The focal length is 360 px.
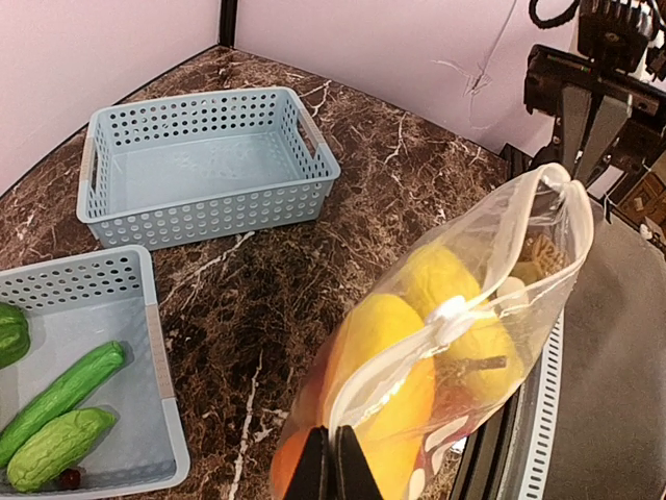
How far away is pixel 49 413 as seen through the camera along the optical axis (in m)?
0.238

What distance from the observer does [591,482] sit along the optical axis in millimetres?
302

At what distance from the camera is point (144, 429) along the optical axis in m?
0.276

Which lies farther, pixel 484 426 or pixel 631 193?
pixel 631 193

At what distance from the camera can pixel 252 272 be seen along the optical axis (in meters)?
0.401

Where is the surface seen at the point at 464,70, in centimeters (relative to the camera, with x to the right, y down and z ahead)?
(28.8, -37.1, 62.9)

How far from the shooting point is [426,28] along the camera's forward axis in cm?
60.0

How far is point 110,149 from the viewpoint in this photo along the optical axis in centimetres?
44.3

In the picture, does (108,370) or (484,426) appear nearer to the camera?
(108,370)

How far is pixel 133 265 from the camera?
1.007ft

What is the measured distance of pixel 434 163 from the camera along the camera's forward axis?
591 millimetres

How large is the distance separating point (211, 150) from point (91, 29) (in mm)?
315

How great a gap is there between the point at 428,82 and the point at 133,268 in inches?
26.29

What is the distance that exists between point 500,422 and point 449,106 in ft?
2.061

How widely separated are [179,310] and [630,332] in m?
0.705

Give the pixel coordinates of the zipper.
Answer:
(450, 313)

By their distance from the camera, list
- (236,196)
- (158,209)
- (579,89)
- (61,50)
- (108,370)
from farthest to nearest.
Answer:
(61,50)
(236,196)
(158,209)
(108,370)
(579,89)

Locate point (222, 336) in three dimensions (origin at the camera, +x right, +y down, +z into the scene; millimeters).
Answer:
(-105, 87, 350)
